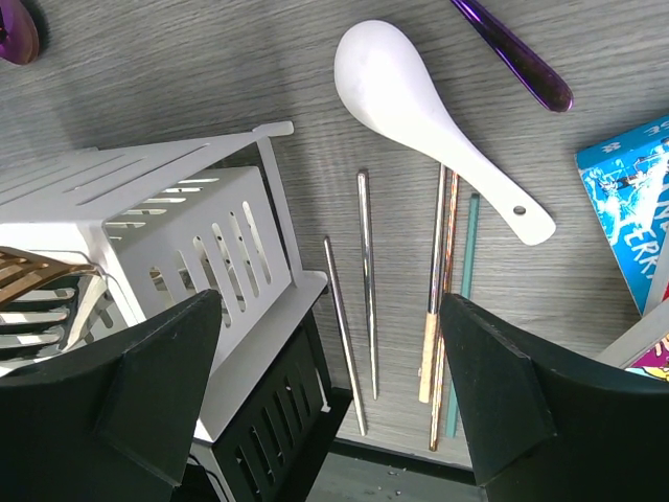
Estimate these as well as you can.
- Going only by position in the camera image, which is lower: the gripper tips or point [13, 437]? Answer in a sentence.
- Point [13, 437] is lower in the camera image.
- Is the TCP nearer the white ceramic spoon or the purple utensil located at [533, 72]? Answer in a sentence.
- I'd say the white ceramic spoon.
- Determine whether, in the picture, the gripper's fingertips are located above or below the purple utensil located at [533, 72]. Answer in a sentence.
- The gripper's fingertips appear below the purple utensil located at [533, 72] in the picture.
